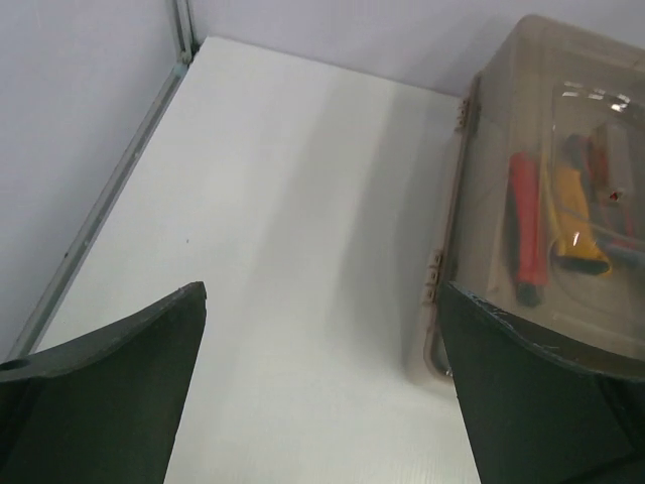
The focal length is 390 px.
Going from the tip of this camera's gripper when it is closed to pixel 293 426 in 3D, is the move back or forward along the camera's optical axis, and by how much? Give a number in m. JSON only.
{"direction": "forward", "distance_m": 0.250}

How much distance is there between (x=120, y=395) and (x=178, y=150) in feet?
1.671

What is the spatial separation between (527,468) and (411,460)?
362mm

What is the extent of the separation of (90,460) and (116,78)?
55.6 centimetres

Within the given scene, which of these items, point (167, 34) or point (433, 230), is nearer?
point (433, 230)

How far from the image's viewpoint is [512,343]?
90 mm

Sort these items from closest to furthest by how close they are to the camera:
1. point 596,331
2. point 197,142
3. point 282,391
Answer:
point 596,331 → point 282,391 → point 197,142

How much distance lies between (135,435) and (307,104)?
0.582 m

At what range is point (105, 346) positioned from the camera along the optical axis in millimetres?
88

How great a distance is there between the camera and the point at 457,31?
578 millimetres

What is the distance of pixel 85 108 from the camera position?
18.38 inches

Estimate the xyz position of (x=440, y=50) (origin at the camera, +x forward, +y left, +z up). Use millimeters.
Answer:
(608, -183, 296)

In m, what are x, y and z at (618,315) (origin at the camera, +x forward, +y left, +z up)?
(0.342, -0.261, -0.065)

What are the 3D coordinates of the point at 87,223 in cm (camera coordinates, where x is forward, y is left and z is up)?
(51.7, 31.2, 2.4)

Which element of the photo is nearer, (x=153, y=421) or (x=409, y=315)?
(x=153, y=421)

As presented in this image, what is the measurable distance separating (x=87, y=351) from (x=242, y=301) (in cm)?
37.5

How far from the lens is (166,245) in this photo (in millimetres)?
477

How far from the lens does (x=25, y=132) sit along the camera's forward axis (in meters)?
0.387

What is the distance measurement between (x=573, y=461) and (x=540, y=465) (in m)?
0.011

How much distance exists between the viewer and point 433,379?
34.5 centimetres

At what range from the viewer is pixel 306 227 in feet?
1.682

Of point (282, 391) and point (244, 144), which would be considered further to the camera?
point (244, 144)

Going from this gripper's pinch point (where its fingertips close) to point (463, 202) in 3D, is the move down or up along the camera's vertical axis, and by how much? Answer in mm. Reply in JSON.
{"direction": "up", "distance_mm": 59}

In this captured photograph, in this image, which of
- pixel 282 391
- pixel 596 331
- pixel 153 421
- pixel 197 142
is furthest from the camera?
pixel 197 142

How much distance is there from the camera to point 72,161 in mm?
466

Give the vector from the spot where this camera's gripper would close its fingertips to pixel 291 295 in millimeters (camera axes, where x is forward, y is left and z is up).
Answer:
(316, 36, -46)

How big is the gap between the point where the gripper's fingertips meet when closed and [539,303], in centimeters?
27.4
